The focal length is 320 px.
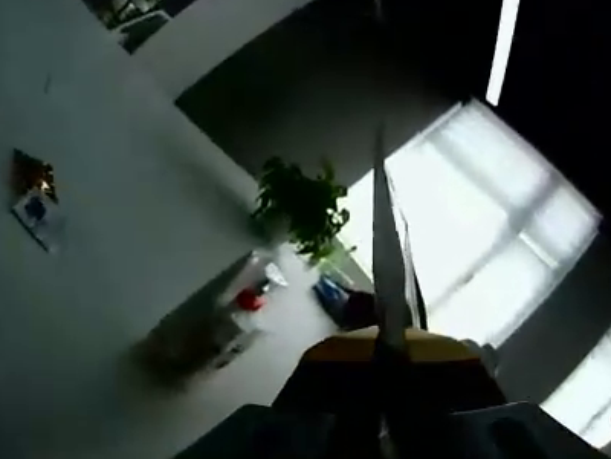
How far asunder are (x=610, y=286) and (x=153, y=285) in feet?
9.747

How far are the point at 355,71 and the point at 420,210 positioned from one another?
161.8cm

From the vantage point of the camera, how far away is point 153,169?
2.119 ft

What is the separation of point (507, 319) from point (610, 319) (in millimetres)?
950

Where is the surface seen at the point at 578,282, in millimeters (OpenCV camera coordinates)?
(2092, 522, 1860)

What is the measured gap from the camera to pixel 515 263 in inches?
85.12

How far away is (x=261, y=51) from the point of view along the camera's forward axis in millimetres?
3375

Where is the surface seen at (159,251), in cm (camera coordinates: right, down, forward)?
(-23.6, 4.2, 48.2)

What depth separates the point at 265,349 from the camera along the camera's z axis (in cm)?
56.1

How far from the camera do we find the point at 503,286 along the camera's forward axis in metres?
2.156

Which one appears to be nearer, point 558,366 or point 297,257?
point 297,257

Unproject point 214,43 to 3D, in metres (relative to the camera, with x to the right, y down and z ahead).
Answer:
(-0.936, -1.650, 2.573)

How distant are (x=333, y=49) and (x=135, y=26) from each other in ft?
7.717

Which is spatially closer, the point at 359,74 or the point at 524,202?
the point at 524,202

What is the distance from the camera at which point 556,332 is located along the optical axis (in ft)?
6.012

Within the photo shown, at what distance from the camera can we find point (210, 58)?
2.682 meters

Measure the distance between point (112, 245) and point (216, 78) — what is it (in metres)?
3.549

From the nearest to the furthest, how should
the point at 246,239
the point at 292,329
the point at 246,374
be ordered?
the point at 246,374 < the point at 292,329 < the point at 246,239

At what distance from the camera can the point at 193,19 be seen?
226.2 centimetres

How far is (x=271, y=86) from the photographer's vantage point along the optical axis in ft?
10.557

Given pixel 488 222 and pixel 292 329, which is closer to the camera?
pixel 292 329

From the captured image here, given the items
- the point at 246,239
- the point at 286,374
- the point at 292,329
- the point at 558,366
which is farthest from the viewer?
the point at 558,366

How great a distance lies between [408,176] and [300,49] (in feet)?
6.434
